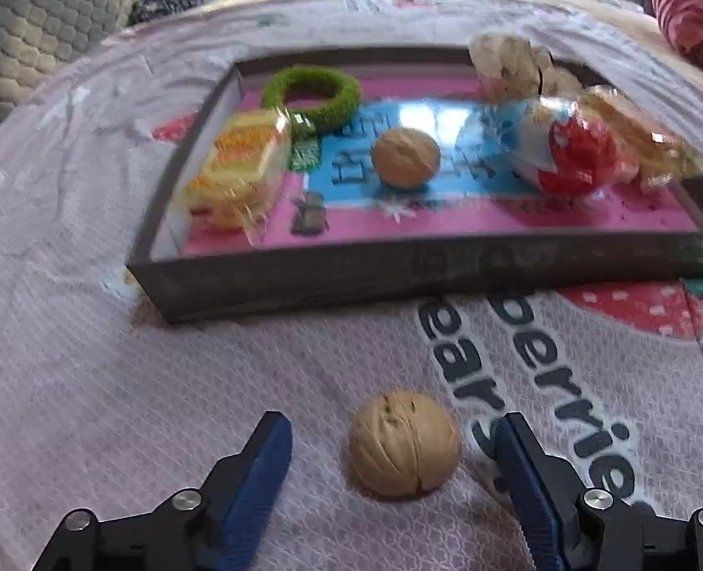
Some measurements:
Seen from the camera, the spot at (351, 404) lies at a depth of 5.2 inches.
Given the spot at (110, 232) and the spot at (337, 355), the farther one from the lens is the spot at (110, 232).
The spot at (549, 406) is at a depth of 4.9 inches.
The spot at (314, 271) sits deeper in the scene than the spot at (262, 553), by 2.1 inches.
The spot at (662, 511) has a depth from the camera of 3.4 inches.
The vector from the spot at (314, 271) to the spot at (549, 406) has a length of 3.9 inches.
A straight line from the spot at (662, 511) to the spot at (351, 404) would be 4.5 inches long.
